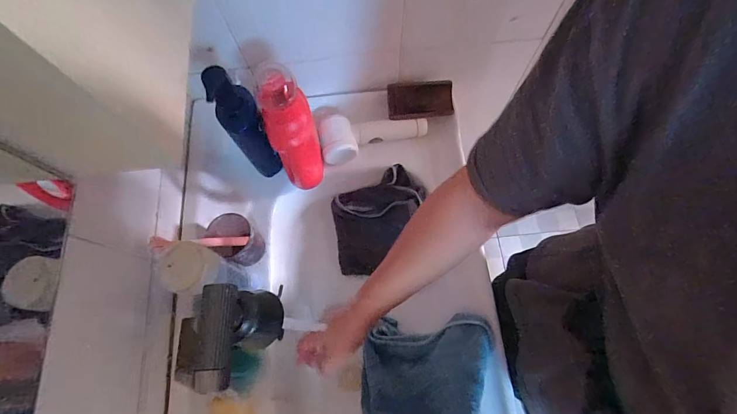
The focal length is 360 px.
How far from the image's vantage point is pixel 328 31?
0.56m

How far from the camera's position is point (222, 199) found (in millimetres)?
618

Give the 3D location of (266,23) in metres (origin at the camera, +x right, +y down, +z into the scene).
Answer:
(-0.147, -0.263, 0.514)

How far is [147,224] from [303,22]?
1.230 feet

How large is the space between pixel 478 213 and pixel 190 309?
1.144ft

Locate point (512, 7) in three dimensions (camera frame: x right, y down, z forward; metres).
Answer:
(0.210, -0.292, 0.522)

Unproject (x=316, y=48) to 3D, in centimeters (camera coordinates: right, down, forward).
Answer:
(-8.4, -25.6, 57.9)

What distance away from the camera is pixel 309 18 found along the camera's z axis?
51.9 cm

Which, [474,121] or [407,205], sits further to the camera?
[474,121]

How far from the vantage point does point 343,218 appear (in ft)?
2.23

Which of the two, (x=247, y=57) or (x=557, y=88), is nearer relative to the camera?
(x=557, y=88)

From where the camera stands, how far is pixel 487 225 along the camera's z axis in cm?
39.9

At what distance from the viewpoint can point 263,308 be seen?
31.8 cm

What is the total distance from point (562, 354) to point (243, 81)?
1.982 feet

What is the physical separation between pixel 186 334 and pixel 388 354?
1.047 feet

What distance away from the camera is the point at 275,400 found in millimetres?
538

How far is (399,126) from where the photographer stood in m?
0.64

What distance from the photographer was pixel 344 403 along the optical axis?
0.56 metres

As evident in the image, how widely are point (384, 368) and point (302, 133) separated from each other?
1.280ft

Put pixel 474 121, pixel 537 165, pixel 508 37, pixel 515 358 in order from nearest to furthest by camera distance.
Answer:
pixel 537 165 → pixel 515 358 → pixel 508 37 → pixel 474 121

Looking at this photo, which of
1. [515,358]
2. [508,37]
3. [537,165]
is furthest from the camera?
[508,37]

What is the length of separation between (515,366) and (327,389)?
0.28 meters

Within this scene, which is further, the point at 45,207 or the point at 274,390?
the point at 45,207
